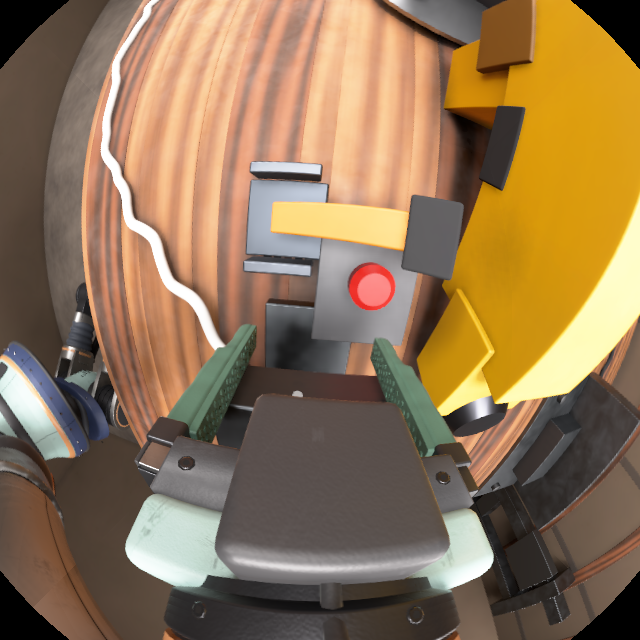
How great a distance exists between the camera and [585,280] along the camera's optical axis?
0.065m

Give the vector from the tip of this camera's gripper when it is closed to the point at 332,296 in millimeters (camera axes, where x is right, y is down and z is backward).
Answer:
(15, -37, -56)

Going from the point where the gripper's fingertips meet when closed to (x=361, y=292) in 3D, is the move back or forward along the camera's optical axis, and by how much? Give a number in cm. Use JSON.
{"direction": "forward", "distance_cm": 2.9}

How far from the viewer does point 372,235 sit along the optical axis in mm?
138

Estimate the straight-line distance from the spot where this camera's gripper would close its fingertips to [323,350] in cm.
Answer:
11.6

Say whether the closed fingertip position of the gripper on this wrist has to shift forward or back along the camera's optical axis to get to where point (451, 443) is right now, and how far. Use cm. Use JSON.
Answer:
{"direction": "back", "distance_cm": 9.4}

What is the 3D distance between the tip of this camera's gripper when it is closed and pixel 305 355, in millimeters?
120

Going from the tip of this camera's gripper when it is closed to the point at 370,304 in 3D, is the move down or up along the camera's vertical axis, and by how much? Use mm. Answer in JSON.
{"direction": "up", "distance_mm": 28}

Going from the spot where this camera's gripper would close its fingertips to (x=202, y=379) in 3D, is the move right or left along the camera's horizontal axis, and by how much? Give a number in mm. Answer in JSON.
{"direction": "left", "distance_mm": 48}

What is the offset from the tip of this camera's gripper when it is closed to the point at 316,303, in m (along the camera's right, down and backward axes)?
(0.000, -0.031, -0.058)

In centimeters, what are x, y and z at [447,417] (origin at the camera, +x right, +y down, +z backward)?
(12.5, 9.5, -20.4)

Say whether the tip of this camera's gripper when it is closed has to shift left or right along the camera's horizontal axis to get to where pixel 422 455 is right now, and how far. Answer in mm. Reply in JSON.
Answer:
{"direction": "right", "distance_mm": 42}

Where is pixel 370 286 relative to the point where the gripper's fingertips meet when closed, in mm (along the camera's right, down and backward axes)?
(44, -43, -27)

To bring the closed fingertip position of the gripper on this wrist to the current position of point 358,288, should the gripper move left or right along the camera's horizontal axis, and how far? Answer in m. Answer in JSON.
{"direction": "right", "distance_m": 0.035}

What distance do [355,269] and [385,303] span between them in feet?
0.127

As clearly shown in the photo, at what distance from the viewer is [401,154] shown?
0.704 feet

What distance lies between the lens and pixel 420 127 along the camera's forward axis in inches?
7.93

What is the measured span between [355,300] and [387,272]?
36mm

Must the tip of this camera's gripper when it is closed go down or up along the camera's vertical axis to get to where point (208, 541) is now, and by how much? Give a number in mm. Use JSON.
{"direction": "down", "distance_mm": 27}

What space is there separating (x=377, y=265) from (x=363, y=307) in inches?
1.48
